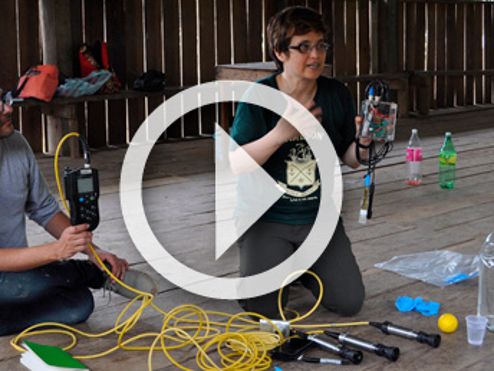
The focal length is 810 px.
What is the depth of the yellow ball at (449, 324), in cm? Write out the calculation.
Opposite edges: (437, 323), (458, 323)
Actual size ≈ 7.0 cm
Size in pixels = 458 - 437 = 21 px
Distance = focal length · actual size / size in pixels = 810 · 7.0 / 21 = 270.0 cm
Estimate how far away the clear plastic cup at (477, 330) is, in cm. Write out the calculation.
Opposite edges: (476, 314), (476, 345)
Actual size ≈ 9.8 cm
Size in pixels = 345 - 314 = 31 px
Distance = focal length · actual size / size in pixels = 810 · 9.8 / 31 = 256.1 cm
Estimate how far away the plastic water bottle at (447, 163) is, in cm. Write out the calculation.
Opposite edges: (448, 132), (447, 188)
Actual size ≈ 36.1 cm
Size in pixels = √((448 - 447)² + (188 - 132)²) = 56 px
Distance = focal length · actual size / size in pixels = 810 · 36.1 / 56 = 522.2 cm
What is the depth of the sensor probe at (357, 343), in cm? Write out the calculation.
Opposite edges: (324, 334), (400, 354)
Actual size ≈ 23.8 cm
Size in pixels = √((400 - 324)² + (354 - 334)²) = 79 px
Distance = focal length · actual size / size in pixels = 810 · 23.8 / 79 = 244.0 cm
